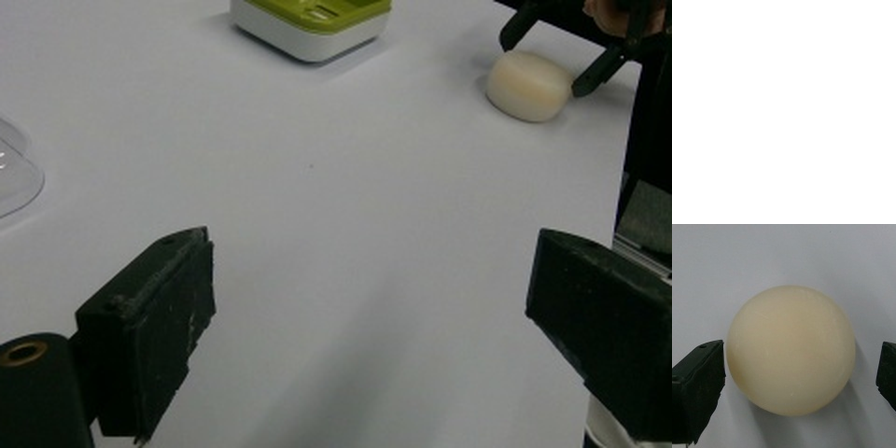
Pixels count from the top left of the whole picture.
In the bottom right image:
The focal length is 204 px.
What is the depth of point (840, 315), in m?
0.108
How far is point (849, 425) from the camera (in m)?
0.117
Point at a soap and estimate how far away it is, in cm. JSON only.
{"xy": [791, 349], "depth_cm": 9.9}
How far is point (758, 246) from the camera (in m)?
0.155
